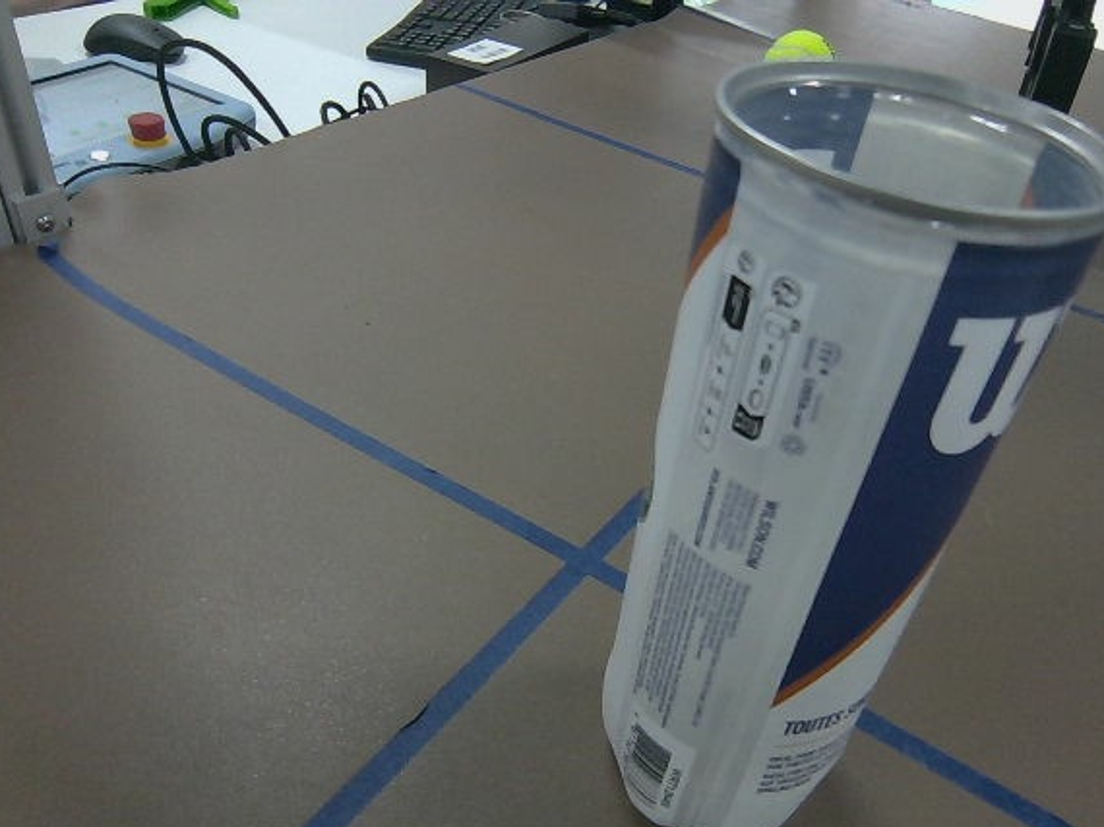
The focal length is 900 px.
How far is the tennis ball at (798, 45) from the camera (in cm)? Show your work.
Real span ≈ 4.8 cm
Endpoints: (771, 46), (827, 44)
Span in pixels = sqrt((827 - 771)^2 + (46 - 44)^2) = 56 px
Depth = focal length * real span / span in pixels = 900 * 4.8 / 56 = 77.1 cm
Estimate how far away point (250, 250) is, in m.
0.520
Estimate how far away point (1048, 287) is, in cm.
15.1
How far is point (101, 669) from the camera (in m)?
0.301
